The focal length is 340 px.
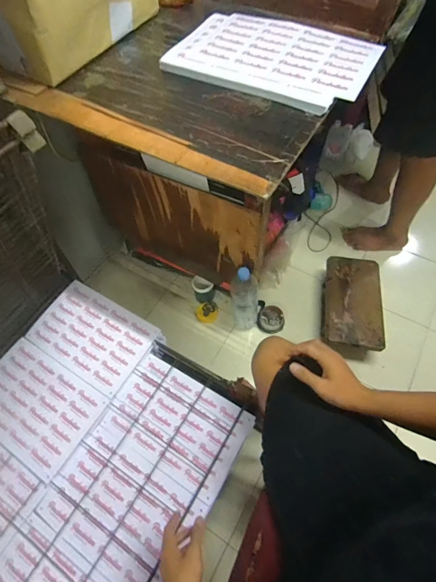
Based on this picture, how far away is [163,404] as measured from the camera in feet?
2.804

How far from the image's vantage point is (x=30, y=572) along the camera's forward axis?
2.270 feet

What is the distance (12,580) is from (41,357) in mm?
469

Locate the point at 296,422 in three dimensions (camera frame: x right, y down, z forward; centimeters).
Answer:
(13.2, 22.0, 56.5)

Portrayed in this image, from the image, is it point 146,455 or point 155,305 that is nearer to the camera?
point 146,455

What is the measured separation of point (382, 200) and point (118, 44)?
1.169 metres

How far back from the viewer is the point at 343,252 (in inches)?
53.64

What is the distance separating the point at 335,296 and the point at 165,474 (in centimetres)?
75.3

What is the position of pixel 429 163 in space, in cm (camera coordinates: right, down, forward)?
(68.5, -41.4, 109.6)

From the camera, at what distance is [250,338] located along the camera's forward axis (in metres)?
1.272

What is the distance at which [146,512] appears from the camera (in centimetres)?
74.0

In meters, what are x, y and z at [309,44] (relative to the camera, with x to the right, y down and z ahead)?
(0.174, -0.466, 0.639)

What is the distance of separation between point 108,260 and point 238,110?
91.0 centimetres

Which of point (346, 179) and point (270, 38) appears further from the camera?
point (346, 179)

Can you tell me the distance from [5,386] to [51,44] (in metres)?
0.772

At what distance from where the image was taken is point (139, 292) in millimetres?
1310

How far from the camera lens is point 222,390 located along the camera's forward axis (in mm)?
850

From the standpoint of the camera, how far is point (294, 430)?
563 mm

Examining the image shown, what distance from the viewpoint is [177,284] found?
1326 mm

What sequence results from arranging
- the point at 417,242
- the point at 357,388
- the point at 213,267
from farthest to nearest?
1. the point at 417,242
2. the point at 213,267
3. the point at 357,388

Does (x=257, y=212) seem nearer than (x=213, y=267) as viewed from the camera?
Yes

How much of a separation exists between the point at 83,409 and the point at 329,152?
4.561ft

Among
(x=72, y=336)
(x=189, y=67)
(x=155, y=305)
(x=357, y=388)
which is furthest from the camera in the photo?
(x=155, y=305)
